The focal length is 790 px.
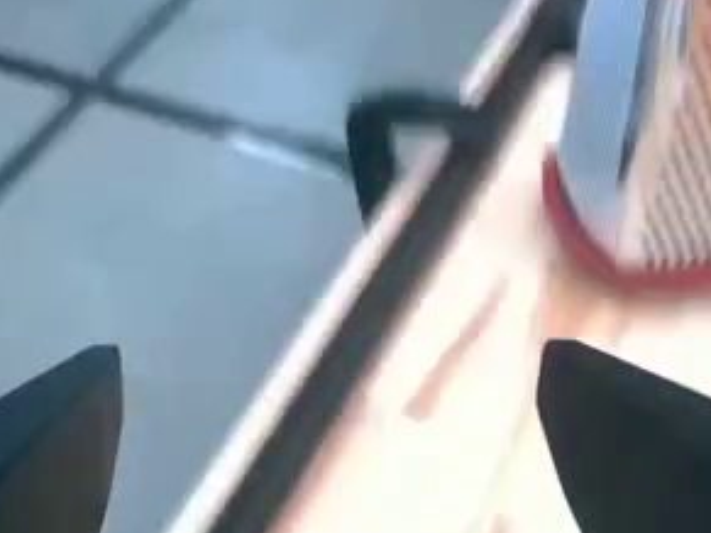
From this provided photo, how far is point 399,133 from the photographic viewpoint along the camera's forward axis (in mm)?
533

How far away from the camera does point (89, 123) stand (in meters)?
1.993

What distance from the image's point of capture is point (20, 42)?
227.3cm

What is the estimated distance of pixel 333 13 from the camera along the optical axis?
82.54 inches

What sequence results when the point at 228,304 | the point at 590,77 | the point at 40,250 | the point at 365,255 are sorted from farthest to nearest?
the point at 40,250
the point at 228,304
the point at 365,255
the point at 590,77

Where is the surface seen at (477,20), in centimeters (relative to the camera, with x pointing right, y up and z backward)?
(29.8, 60.9, -198.2)

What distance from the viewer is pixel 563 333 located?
43.5 cm

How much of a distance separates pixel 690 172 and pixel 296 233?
1288 millimetres

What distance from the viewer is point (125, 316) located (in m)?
1.590

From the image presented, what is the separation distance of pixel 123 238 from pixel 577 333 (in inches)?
56.68

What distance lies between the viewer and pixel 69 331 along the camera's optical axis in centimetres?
158.5

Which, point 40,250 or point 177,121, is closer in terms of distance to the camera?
point 40,250

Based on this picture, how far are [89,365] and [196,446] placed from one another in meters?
1.358

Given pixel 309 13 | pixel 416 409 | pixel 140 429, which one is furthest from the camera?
pixel 309 13

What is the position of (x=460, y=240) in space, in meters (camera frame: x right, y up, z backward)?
(0.061, 0.016, -0.484)

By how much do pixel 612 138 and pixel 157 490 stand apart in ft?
3.795

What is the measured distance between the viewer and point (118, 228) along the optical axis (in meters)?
1.744

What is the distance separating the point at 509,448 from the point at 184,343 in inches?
47.18

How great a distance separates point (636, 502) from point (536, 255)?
1.274ft

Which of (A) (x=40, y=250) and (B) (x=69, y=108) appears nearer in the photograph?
(A) (x=40, y=250)

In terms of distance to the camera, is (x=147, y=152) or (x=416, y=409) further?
(x=147, y=152)

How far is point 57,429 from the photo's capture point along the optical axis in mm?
78

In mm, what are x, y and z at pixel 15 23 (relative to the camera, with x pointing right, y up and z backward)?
(-1062, 760, -2345)
